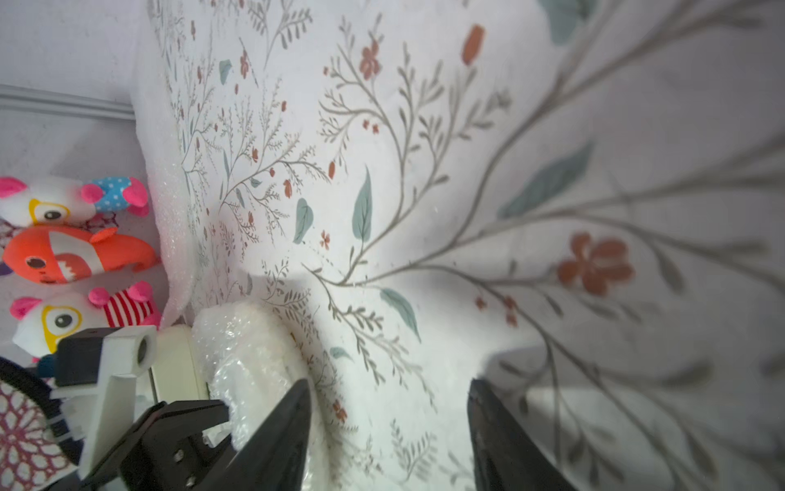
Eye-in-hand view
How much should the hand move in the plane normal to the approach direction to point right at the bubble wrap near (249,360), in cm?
Left by 8.9 centimeters, down by 5.2 centimeters.
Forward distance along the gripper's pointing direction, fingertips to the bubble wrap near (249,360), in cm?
Around 6.0 centimeters.
